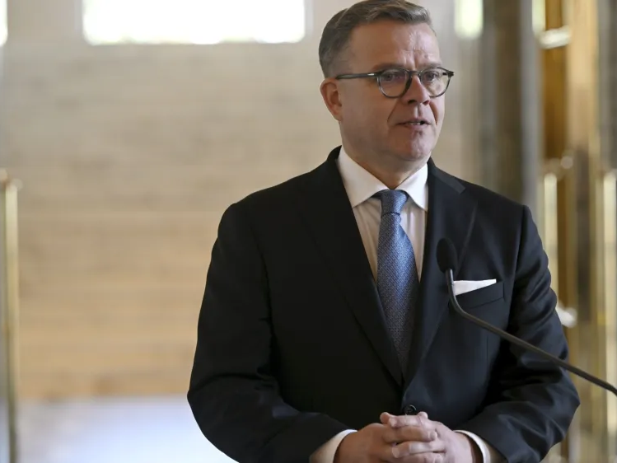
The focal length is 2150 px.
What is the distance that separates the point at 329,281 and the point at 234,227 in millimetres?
196

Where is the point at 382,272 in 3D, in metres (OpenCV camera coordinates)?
(0.13, 0.07, 3.66)

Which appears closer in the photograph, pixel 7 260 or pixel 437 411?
pixel 437 411

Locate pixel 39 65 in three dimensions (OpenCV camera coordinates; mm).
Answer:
(-2235, -1378, 17878)

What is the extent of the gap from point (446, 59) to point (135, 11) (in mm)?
9185

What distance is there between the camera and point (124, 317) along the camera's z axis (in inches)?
660

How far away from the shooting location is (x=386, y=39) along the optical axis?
3.59 metres

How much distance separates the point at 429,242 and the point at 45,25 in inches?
577

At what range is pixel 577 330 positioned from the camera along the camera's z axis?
25.7 feet

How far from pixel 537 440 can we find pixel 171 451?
795cm

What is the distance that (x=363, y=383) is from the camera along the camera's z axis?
11.8 ft

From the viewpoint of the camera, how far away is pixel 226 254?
3.66 meters

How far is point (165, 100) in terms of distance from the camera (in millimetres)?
17830

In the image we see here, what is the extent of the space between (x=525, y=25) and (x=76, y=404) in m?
7.67

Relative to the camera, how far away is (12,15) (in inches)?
744

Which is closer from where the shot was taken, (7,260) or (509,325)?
(509,325)

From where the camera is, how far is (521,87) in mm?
8429

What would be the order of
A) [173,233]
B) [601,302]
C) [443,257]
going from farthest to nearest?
1. [173,233]
2. [601,302]
3. [443,257]

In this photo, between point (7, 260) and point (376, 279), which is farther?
point (7, 260)

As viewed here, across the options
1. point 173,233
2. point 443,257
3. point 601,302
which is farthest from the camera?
point 173,233

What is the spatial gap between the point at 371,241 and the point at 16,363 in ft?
15.1

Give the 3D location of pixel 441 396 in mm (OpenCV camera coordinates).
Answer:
(221, 276, 3593)

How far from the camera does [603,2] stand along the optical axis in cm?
730
